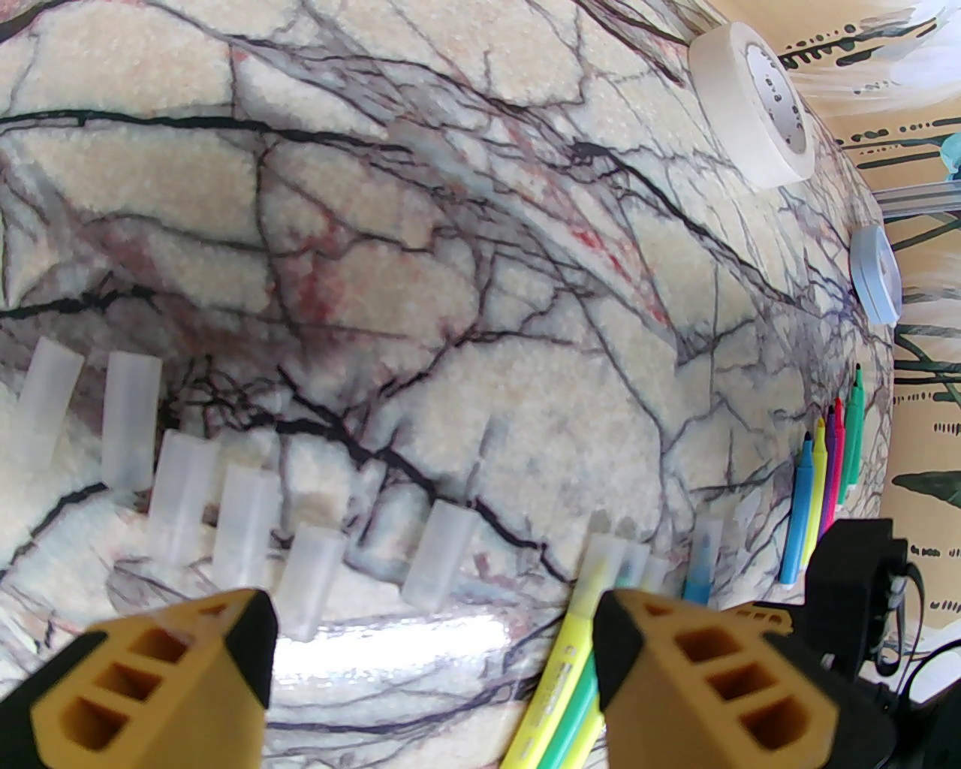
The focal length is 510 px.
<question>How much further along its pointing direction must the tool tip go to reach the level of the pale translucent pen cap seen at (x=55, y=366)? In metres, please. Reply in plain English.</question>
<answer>The gripper's remaining advance to be level with the pale translucent pen cap seen at (x=55, y=366) is 0.036 m.</answer>
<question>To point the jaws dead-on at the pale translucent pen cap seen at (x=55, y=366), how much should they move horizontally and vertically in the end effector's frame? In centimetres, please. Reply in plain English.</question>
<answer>To line the gripper up with the pale translucent pen cap seen at (x=55, y=366) in its own frame, it should move 9.6 cm to the left and 3.6 cm up.</answer>
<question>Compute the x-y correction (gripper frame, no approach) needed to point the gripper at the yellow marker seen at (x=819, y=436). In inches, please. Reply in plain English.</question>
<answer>To center the yellow marker seen at (x=819, y=436) on the tool axis, the gripper moves 11.8 in to the right and 3.7 in down.</answer>
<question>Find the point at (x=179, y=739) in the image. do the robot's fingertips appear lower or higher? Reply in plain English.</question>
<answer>In the image, the robot's fingertips appear higher than the point at (x=179, y=739).</answer>
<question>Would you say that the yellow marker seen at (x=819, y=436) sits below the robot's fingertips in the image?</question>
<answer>No.</answer>
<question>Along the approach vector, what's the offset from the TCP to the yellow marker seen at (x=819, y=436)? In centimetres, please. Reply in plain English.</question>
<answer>The gripper's remaining advance to be level with the yellow marker seen at (x=819, y=436) is 15.9 cm.</answer>
